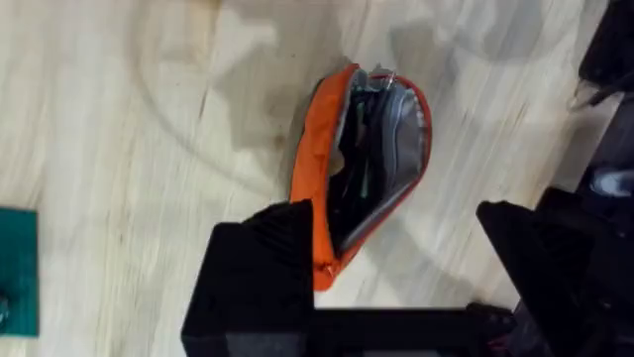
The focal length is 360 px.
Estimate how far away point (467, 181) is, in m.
0.422
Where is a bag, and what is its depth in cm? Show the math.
Position in the image: (364, 149)
Edges: (295, 166), (406, 195)
Size in pixels = √((406 − 295)² + (195 − 166)²) = 115 px
Physical size ≈ 10.6 cm
Depth = focal length × physical size ÷ size in pixels = 360 × 10.6 ÷ 115 = 33.2 cm
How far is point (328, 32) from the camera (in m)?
0.353
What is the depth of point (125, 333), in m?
0.432
